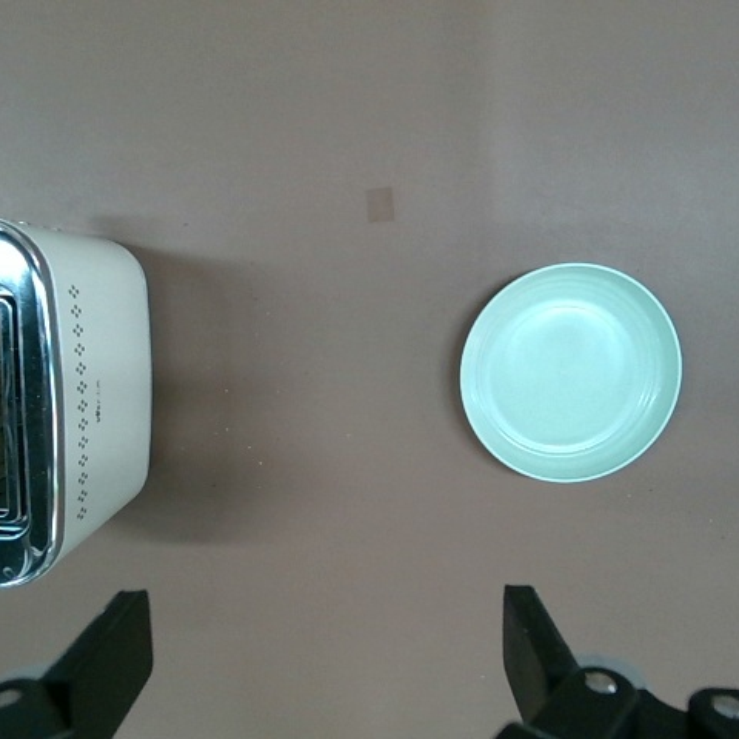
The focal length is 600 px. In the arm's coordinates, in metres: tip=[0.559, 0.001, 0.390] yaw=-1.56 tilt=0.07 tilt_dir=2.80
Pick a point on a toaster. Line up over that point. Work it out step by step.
Toaster: at (86, 385)
Spot straight below the gripper: (367, 378)
Error right in the image ~ -0.194 m
Error up in the image ~ 0.020 m
Image right, in the arm's axes = (cos(yaw), sin(yaw)) = (cos(-1.56), sin(-1.56)) = (0.011, -1.000)
Image up, in the arm's axes = (-sin(yaw), cos(yaw)) = (1.000, 0.011)
Move = error right * image right + error up * image up = -0.194 * (0.011, -1.000) + 0.020 * (1.000, 0.011) = (0.018, 0.194) m
New position = tip + move = (0.559, 0.001) + (0.018, 0.194) = (0.577, 0.195) m
Distance to move = sqrt(0.018**2 + 0.194**2) = 0.195 m
Already lined up (within 0.02 m)? 0.195 >= 0.02, so no
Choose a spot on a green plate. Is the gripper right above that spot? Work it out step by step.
Green plate: at (573, 370)
Spot straight below the gripper: (367, 378)
Error right in the image ~ 0.190 m
Error up in the image ~ 0.007 m
Image right, in the arm's axes = (cos(yaw), sin(yaw)) = (cos(-1.56), sin(-1.56)) = (0.011, -1.000)
Image up, in the arm's axes = (-sin(yaw), cos(yaw)) = (1.000, 0.011)
Move = error right * image right + error up * image up = 0.190 * (0.011, -1.000) + 0.007 * (1.000, 0.011) = (0.009, -0.190) m
New position = tip + move = (0.559, 0.001) + (0.009, -0.190) = (0.568, -0.189) m
Distance to move = sqrt(0.009**2 + (-0.190)**2) = 0.190 m
Lined up (within 0.02 m)? 0.190 >= 0.02, so no
